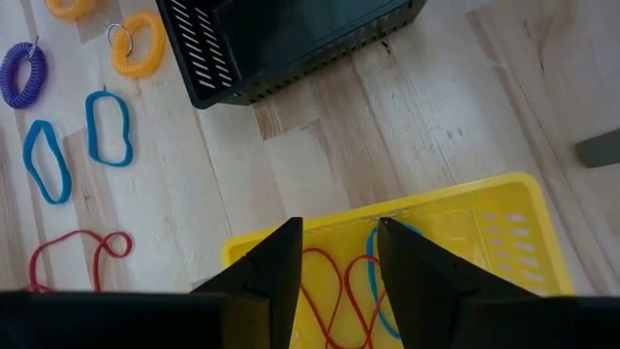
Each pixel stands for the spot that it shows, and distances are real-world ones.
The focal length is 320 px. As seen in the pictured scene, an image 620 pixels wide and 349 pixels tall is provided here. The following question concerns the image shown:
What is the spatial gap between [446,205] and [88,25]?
328 mm

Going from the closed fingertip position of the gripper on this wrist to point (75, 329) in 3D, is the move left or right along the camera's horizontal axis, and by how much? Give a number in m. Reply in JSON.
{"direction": "left", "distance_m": 0.037}

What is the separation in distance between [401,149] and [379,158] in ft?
0.05

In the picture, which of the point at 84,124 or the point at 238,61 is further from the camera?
the point at 84,124

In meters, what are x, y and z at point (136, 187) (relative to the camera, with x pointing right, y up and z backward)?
(-0.140, -0.009, -0.250)

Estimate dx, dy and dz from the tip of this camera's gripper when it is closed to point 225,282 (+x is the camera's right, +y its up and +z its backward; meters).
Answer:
(-0.027, -0.002, 0.048)

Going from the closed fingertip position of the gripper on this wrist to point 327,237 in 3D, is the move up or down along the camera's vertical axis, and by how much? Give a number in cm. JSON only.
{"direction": "down", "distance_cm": 2.1}

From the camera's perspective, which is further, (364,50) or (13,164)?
(13,164)

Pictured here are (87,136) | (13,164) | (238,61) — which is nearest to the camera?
(238,61)

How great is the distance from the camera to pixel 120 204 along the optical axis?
0.25 m

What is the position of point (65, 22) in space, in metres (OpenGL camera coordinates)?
(-0.222, 0.139, -0.281)

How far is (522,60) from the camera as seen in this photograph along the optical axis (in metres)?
0.19

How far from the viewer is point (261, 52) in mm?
230

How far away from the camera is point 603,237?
174 millimetres

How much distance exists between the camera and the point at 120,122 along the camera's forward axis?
0.849 ft

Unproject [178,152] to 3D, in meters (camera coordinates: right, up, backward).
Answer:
(-0.103, 0.019, -0.243)

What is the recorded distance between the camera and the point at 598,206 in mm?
176

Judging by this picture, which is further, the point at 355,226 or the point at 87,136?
the point at 87,136

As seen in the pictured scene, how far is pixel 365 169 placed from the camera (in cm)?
20.8

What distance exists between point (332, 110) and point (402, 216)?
0.279ft

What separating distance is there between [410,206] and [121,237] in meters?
0.23

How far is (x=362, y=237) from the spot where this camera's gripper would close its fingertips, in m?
0.10

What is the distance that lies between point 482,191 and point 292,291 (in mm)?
108

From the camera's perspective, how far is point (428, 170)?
7.83 inches

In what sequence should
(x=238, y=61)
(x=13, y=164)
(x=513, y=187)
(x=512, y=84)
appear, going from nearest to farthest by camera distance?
1. (x=513, y=187)
2. (x=512, y=84)
3. (x=238, y=61)
4. (x=13, y=164)

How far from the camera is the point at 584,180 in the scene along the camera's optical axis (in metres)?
0.18

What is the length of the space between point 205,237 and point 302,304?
0.282 ft
